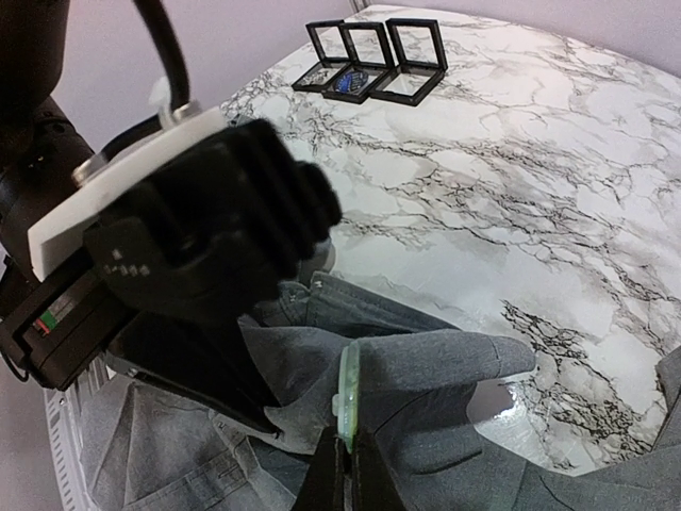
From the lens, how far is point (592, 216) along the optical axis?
0.236m

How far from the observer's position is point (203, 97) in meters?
0.582

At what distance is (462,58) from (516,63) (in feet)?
0.237

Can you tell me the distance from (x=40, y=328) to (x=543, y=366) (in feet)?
0.819

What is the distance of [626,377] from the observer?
17.0cm

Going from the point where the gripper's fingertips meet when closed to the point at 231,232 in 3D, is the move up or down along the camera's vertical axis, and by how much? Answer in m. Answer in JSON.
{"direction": "up", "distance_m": 0.056}

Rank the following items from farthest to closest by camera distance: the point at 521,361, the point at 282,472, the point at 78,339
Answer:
the point at 282,472
the point at 521,361
the point at 78,339

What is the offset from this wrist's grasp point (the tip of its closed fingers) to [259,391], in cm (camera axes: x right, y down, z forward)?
(-3.4, 0.1, 4.1)

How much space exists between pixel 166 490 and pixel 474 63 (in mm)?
535

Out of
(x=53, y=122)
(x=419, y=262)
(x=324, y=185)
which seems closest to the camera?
(x=324, y=185)

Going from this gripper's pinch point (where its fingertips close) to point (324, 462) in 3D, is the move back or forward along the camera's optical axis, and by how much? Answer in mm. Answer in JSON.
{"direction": "back", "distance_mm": 20}

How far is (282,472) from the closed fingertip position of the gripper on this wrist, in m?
0.108

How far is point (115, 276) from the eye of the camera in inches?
2.46

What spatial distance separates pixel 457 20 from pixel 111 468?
2.332 feet

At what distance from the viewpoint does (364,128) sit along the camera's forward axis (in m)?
0.385

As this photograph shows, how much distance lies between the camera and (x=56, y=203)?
9.8 centimetres

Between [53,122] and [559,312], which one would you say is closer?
[53,122]

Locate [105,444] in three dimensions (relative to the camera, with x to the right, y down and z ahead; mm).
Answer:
(-209, 168, 244)

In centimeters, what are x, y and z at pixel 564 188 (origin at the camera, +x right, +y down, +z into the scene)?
(18.2, -5.3, 25.7)

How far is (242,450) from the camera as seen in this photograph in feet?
0.592

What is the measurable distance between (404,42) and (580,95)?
0.278m

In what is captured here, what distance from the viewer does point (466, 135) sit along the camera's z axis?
12.84 inches

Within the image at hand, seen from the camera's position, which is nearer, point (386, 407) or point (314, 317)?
point (386, 407)

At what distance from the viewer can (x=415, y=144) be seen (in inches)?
13.55

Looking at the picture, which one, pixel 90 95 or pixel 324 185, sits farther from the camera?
pixel 90 95

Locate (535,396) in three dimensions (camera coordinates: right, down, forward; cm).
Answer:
(11.9, 8.7, 18.9)

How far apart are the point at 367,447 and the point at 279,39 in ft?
2.332
